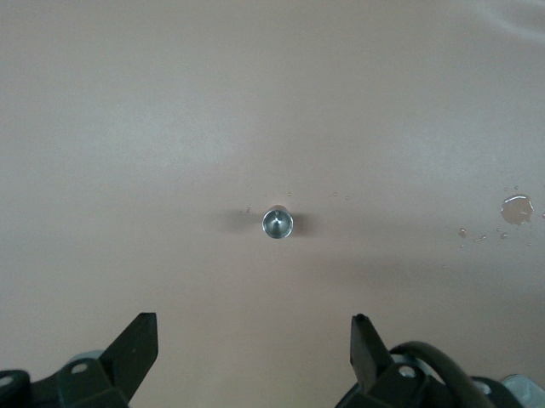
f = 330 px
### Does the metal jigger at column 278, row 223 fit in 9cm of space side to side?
Yep.

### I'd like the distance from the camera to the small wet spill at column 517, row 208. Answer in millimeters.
Looks like 633mm.

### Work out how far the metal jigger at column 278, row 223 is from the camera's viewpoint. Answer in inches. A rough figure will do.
The depth is 23in.

